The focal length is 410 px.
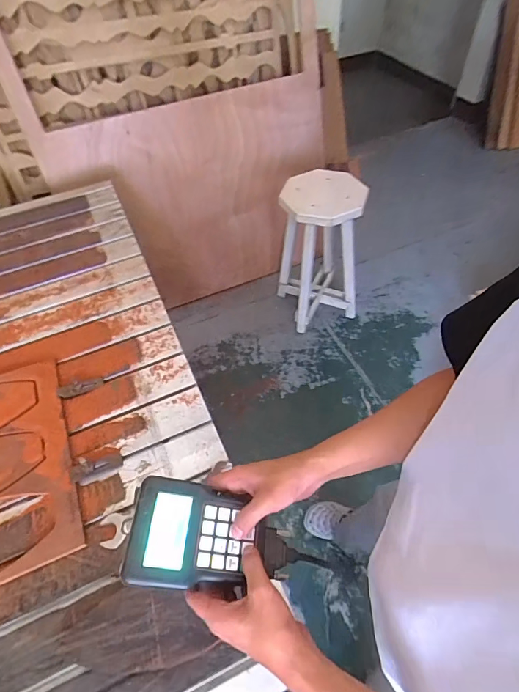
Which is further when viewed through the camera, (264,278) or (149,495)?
(264,278)

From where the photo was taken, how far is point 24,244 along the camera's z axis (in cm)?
120.5

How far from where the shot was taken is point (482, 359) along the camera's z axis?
0.35 metres

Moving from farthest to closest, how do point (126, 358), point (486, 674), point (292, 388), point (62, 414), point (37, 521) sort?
point (292, 388) > point (126, 358) > point (62, 414) > point (37, 521) > point (486, 674)

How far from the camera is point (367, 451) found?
1.585 ft

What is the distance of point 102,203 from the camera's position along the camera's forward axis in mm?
1358

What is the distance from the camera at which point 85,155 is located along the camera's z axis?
1562 millimetres

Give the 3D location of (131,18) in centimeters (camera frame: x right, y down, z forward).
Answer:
(-46.0, -117.6, 147.2)

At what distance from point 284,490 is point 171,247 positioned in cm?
163.6

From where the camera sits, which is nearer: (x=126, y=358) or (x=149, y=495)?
(x=149, y=495)

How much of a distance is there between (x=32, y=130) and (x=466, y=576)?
181.2cm

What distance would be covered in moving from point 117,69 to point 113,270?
3.230 feet

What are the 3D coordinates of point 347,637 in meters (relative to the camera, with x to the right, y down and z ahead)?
(0.264, 0.872, 1.226)

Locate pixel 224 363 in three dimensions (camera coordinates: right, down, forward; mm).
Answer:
(-156, 81, 1840)

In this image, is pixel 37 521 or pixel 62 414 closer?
pixel 37 521

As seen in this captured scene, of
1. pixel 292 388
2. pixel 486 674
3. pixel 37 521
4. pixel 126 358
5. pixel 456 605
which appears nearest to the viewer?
pixel 486 674

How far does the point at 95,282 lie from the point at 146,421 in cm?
48.4

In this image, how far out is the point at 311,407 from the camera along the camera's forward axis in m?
1.70

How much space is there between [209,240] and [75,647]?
1.64m

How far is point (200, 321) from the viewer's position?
2.09 m

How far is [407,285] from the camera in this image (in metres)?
2.12

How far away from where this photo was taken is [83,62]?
155.9 centimetres

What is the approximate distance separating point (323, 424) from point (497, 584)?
4.520 feet
